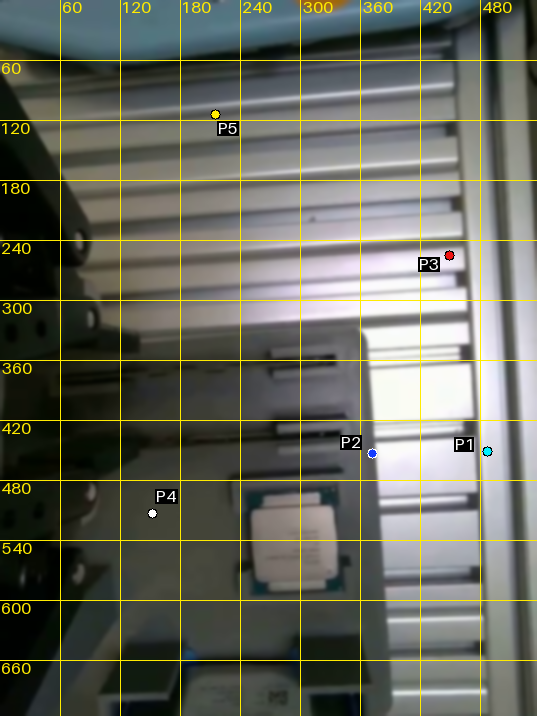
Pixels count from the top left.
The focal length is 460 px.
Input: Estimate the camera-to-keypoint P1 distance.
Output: 24.6cm
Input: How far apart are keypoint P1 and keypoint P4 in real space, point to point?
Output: 18.3cm
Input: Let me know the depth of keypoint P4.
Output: 24.2cm
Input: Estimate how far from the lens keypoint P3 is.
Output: 24.9cm
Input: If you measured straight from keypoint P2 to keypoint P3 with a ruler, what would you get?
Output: 11.5cm
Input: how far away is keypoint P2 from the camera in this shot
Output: 24.0cm
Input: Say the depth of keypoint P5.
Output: 25.1cm
